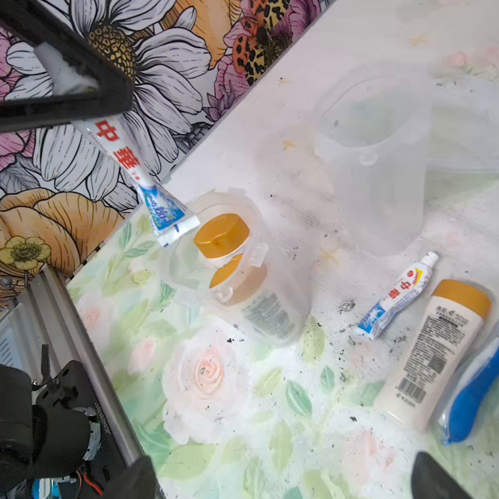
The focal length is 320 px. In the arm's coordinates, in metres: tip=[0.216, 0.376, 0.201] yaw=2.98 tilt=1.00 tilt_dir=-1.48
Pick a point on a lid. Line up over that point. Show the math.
Lid: pixel (224, 233)
Where the gripper would land: (371, 466)
Offset right in the image ≈ -0.073 m
Offset up in the image ≈ 0.143 m
Image right, in the arm's axes = (cos(yaw), sin(yaw)) = (cos(2.98), sin(2.98)) = (-0.987, 0.161)
Image up, in the arm's axes = (-sin(yaw), cos(yaw)) = (-0.161, -0.987)
Move = offset right * image right + offset up * image up = -0.073 * (-0.987, 0.161) + 0.143 * (-0.161, -0.987) = (0.049, -0.153) m
Goal = tip + move = (0.216, 0.376) + (0.049, -0.153) = (0.265, 0.223) m
Length of the move = sqrt(0.049^2 + (-0.153)^2) = 0.161 m
Already lined up (within 0.02 m)? 0.161 >= 0.02, so no
